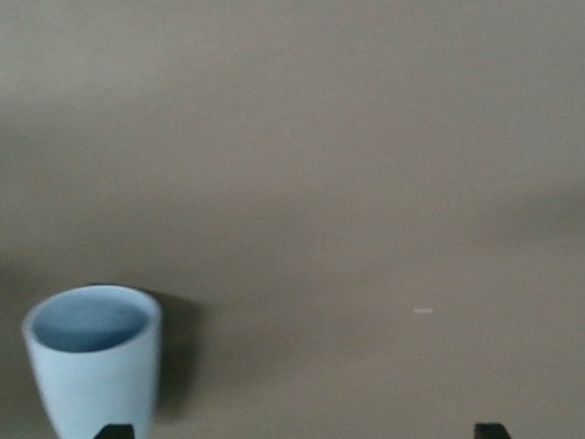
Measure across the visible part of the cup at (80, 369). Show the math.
True size ≈ 7.6 cm
Opposite edges: (35, 375), (158, 361)
Size in pixels = √((158 − 35)² + (375 − 361)²) = 124 px
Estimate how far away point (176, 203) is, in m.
0.370
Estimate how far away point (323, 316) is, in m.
0.392
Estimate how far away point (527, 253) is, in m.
0.364
